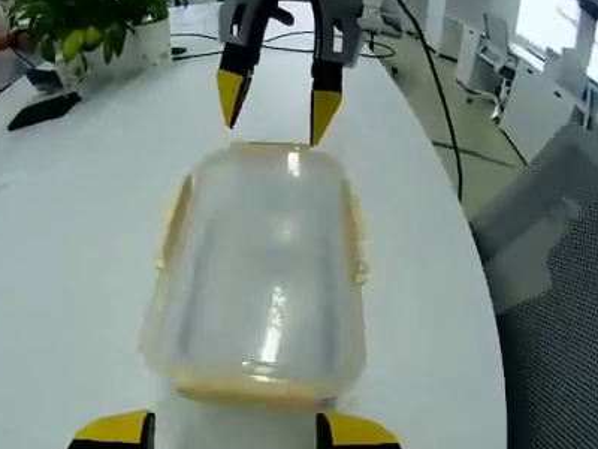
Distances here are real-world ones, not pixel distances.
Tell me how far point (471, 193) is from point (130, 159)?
191.4 cm

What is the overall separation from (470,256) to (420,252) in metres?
0.06

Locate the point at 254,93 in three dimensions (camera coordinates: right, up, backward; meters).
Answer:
(-0.061, 0.209, -0.470)

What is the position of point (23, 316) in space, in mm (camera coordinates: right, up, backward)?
(-234, -73, -187)

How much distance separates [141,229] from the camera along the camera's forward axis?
0.865 ft

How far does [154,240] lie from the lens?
257 mm

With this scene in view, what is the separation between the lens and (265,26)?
0.660 feet

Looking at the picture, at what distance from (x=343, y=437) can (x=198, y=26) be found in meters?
1.12

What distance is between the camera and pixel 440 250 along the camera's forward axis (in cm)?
28.3

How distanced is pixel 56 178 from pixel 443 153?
218.1 centimetres

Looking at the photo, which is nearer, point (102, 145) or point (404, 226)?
point (404, 226)

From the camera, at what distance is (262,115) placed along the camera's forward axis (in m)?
0.42

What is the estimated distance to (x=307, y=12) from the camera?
3.569 feet

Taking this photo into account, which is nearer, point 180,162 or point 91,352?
point 91,352

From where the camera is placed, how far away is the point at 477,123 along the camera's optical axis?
2482mm

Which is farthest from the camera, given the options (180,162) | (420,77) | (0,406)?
(420,77)

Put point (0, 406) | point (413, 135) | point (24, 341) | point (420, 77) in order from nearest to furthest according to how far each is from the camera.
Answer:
1. point (0, 406)
2. point (24, 341)
3. point (413, 135)
4. point (420, 77)

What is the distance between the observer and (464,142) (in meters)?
2.17

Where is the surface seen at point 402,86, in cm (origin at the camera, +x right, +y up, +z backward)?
(104.4, 133.8, -274.6)

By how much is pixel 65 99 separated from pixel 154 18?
0.25m

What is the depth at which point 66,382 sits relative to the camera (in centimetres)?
16.0

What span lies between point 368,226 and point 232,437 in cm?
21.0

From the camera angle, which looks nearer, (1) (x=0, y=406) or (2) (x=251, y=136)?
(1) (x=0, y=406)
